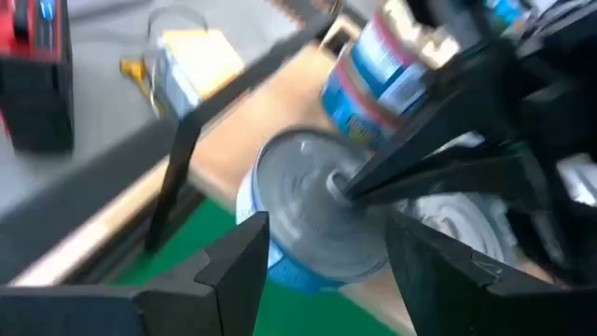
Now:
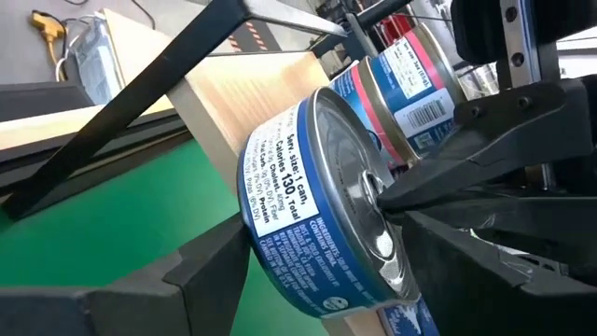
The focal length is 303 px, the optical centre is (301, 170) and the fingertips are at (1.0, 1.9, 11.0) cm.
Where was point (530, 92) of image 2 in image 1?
[448, 71]
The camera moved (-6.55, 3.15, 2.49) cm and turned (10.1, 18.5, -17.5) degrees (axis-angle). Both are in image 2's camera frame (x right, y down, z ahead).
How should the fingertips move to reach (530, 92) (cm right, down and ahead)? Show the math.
Same point in image 1: (448, 71)
Lens distortion: small
Without the rotation = (448, 71) rotated by (-10.1, -18.5, 17.5) degrees = (351, 162)
Shift in x = 351 - 530 = -179 px
Pixels from centre = 351 - 301 = 50 px
Depth = (focal length * move right - pixels from centre * move ahead) / shift = (303 * (-6.55) - 50 * 2.49) / (-179) = (-1984.65 - 124.5) / (-179) = -2109.15 / (-179) = 11.8 cm
Right of the camera: about 9.1 cm
Down from the camera: about -3.1 cm
Offset = (right, down, depth) - fingertips = (9.1, -3.1, 11.8) - (1.0, 1.9, 11.0) = (8.1, -5.0, 0.8) cm
Between the fingers? no
